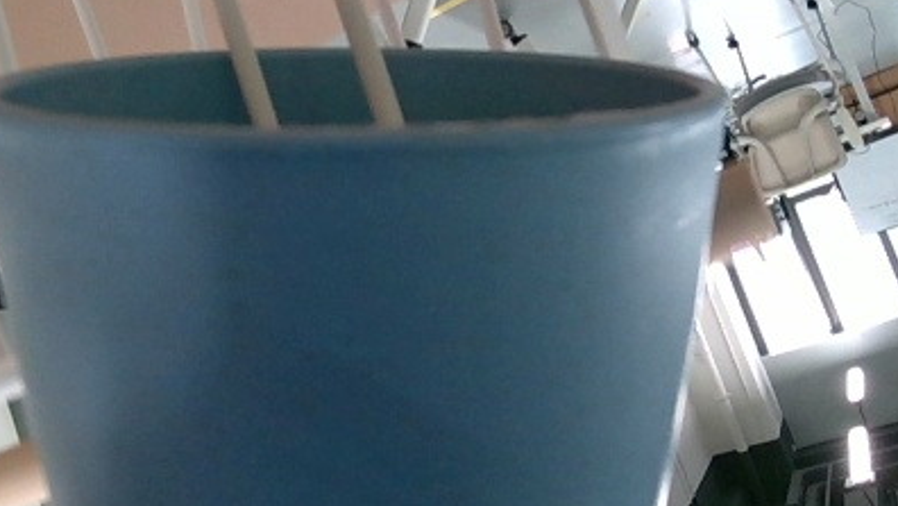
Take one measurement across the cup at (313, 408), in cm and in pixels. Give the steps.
Physical span ≈ 5.9 cm
Opposite edges: (32, 408), (676, 408)
Span in pixels = 676 - 32 = 644 px
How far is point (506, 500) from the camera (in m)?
0.074
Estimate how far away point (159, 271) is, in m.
0.065
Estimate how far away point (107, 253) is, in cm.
6.6
